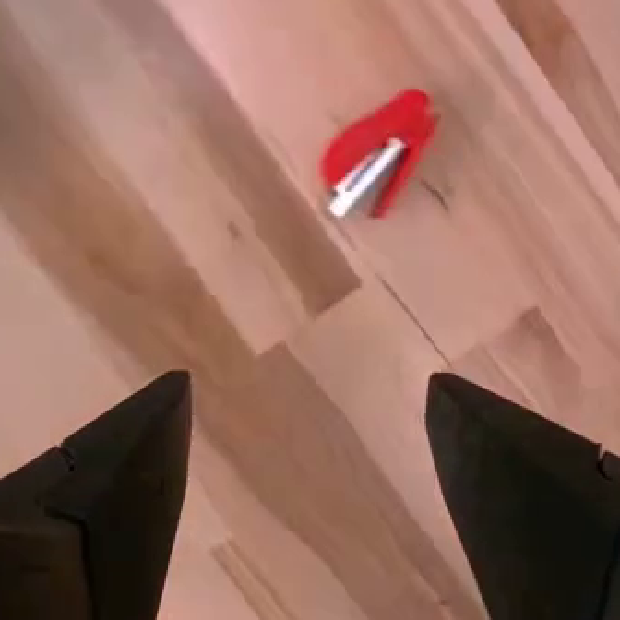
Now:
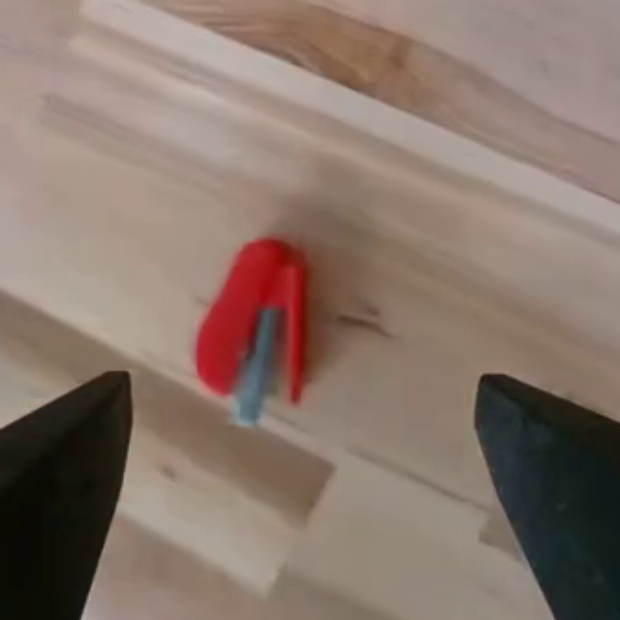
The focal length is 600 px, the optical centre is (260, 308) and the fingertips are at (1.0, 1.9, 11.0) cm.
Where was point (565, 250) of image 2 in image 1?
[588, 220]
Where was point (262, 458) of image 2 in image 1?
[312, 254]
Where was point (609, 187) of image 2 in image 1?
out of view
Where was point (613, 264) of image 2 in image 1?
[609, 244]
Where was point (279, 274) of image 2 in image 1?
[416, 125]
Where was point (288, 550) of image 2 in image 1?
[290, 334]
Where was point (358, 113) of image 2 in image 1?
[516, 59]
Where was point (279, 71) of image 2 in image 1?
out of view
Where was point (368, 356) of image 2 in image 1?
[427, 219]
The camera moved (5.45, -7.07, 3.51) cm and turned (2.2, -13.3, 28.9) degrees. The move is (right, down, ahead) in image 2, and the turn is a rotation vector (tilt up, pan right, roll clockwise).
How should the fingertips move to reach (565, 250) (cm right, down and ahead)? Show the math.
In image 1: (588, 220)
Lens distortion: small
Without the rotation = (588, 220) rotated by (-2.2, 13.3, -28.9) degrees = (690, 24)
Disparity in y = 24 - 250 = -226 px
Pixels from centre = 24 - 308 = -284 px
Depth = (focal length * move down - pixels from centre * move ahead) / disparity = (600 * (-7.07) - (-284) * 3.51) / (-226) = (-4242 - (-996.84)) / (-226) = -3245.16 / (-226) = 14.4 cm
Right of the camera = (x - centre x) * depth / focal length = (565 - 260) * 14.4 / 600 = 7.3 cm
Down from the camera = (y - centre y) * depth / focal length = (250 - 308) * 14.4 / 600 = -1.4 cm
Offset = (right, down, depth) - fingertips = (7.3, -1.4, 14.4) - (1.0, 1.9, 11.0) = (6.3, -3.3, 3.4) cm
If I closed now, would that point be between the fingertips? no
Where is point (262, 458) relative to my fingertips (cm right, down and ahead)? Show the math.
In image 1: (312, 254)
Lens distortion: small
Without the rotation = (312, 254) rotated by (-2.2, 13.3, -28.9) degrees = (422, 220)
Disparity in y = 220 - 458 = -238 px
Pixels from centre = 220 - 308 = -88 px
Depth = (focal length * move down - pixels from centre * move ahead) / disparity = (600 * (-7.07) - (-88) * 3.51) / (-238) = (-4242 - (-308.88)) / (-238) = -3933.12 / (-238) = 16.5 cm
Right of the camera = (x - centre x) * depth / focal length = (262 - 260) * 16.5 / 600 = 0.1 cm
Down from the camera = (y - centre y) * depth / focal length = (458 - 308) * 16.5 / 600 = 4.1 cm
Offset = (right, down, depth) - fingertips = (0.1, 4.1, 16.5) - (1.0, 1.9, 11.0) = (-0.9, 2.2, 5.5) cm
If I closed now, would that point be between the fingertips? no
